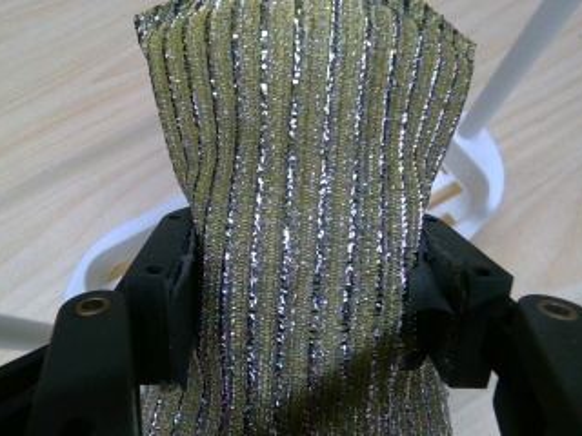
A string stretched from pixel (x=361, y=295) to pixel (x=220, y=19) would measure 5.8 centimetres.
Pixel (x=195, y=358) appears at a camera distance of 8.0 centimetres.
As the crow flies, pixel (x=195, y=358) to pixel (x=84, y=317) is 2.6 centimetres.
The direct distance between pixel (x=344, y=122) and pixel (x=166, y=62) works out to 3.6 centimetres.
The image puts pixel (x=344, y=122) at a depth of 7.6 centimetres.
